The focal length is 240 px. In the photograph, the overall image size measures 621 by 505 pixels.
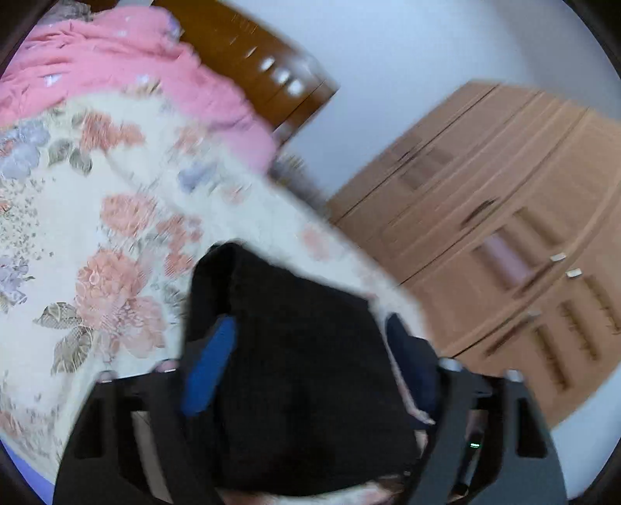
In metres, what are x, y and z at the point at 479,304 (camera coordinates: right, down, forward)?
(0.548, 0.158, 0.628)

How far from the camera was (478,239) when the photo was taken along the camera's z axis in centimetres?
74.7

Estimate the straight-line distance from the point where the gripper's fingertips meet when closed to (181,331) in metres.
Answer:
0.149

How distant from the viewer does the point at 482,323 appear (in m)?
0.588

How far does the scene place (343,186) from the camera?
1888 millimetres

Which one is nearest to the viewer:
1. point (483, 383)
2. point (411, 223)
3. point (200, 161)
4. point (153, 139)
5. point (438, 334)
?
point (483, 383)

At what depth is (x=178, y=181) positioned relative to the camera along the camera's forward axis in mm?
326

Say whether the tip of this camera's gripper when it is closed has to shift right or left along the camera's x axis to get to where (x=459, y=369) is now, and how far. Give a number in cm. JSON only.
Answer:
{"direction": "right", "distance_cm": 5.3}

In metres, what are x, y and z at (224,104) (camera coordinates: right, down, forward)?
(-0.433, -0.758, 0.971)

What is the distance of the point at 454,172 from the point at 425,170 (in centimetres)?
20.7

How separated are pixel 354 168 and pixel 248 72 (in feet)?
3.666

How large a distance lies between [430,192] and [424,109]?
1016mm

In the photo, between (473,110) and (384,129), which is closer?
(473,110)

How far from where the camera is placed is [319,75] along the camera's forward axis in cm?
133.8

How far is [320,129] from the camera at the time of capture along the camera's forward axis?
164.3cm

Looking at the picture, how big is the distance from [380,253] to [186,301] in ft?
3.363

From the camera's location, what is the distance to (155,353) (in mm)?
166

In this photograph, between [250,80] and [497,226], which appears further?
[250,80]

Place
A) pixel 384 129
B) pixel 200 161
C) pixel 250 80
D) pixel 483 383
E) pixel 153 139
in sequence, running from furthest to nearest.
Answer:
pixel 384 129
pixel 250 80
pixel 200 161
pixel 153 139
pixel 483 383

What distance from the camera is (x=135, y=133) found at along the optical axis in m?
0.295

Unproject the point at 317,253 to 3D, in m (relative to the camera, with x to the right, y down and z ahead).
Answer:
(0.014, -0.007, 0.533)

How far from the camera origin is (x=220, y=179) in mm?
418

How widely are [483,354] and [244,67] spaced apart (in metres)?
1.941

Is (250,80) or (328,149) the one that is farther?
(328,149)

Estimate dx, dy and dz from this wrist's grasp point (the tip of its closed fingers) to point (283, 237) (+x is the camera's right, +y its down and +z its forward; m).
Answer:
(-0.053, -0.071, 0.336)

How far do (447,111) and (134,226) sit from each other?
6.396ft

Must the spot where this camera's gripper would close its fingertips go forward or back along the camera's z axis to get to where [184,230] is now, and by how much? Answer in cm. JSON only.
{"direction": "forward", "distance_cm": 15.1}
